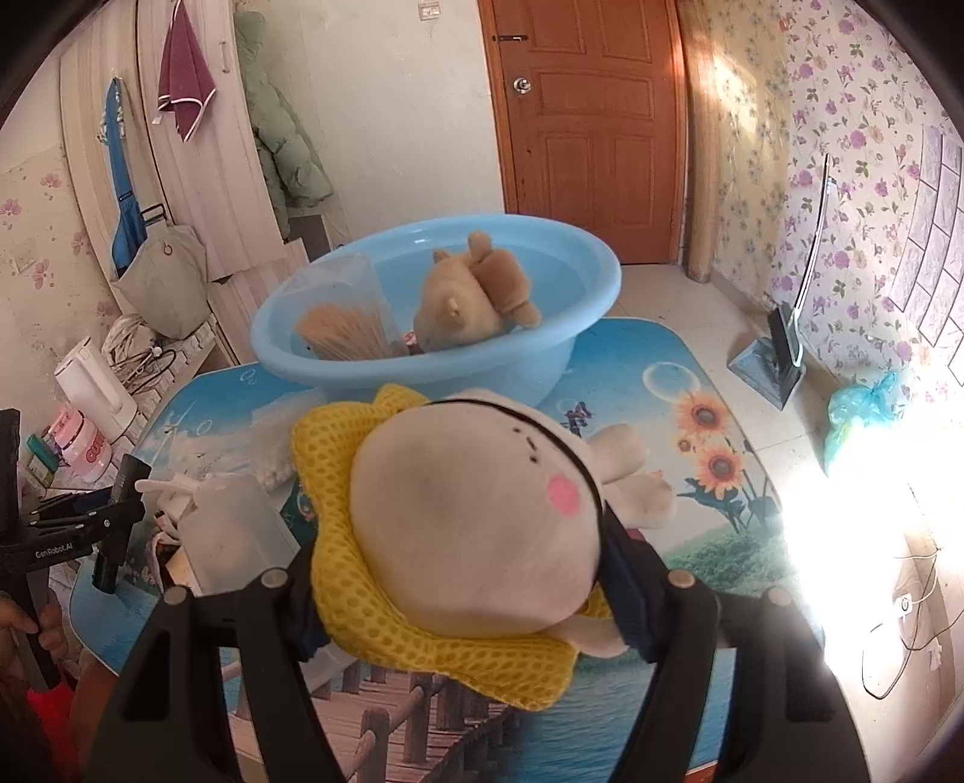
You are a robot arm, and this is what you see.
Suppose someone insists the yellow knitted collar is not closer to the camera than the tan plush toy animal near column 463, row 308. Are they wrong or right?
Answer: Wrong
Turn the image a quarter turn counterclockwise. Which of the yellow knitted collar or the tan plush toy animal would then be further right?
Answer: The yellow knitted collar
In a depth map from this camera where larger values mean farther, would the yellow knitted collar have a larger value than the tan plush toy animal?
Answer: No
With y measured upward from the image's bottom edge, is the y of the yellow knitted collar less than the y of the tan plush toy animal?
Answer: Yes
